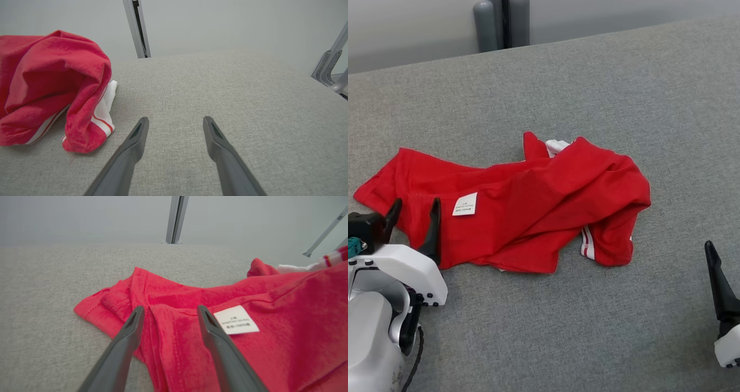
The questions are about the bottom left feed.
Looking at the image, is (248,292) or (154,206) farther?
(154,206)

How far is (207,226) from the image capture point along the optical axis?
0.56m

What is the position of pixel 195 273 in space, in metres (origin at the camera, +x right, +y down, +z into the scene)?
(0.035, -0.027, 0.207)

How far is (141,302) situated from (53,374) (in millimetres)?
81

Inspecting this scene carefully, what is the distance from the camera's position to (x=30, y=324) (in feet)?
0.36

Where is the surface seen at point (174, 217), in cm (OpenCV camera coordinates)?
(0.6, -27.1, 49.0)

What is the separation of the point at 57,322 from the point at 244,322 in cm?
15.8

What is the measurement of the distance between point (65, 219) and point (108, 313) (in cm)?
43.9

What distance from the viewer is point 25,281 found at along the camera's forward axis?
0.474ft

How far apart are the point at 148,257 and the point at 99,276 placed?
84mm

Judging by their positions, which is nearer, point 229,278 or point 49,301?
point 49,301

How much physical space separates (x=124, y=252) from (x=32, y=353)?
17.6 centimetres

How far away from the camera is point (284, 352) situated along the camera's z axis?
9.5 cm

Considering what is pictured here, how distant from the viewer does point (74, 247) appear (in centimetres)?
21.7

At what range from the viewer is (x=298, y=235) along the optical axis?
744mm

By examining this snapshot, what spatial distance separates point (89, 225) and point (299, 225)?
1012mm

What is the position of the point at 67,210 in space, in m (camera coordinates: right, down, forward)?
(-0.303, -0.231, 0.371)

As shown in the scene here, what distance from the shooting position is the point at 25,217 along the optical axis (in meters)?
0.35

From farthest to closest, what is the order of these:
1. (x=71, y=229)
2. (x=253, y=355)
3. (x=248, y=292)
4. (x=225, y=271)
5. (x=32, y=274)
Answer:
(x=71, y=229) > (x=225, y=271) > (x=32, y=274) > (x=248, y=292) > (x=253, y=355)

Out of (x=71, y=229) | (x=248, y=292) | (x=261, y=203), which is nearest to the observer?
(x=248, y=292)

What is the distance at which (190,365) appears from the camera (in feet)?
0.31

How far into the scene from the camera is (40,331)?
0.11m

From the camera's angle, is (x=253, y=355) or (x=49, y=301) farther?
(x=49, y=301)
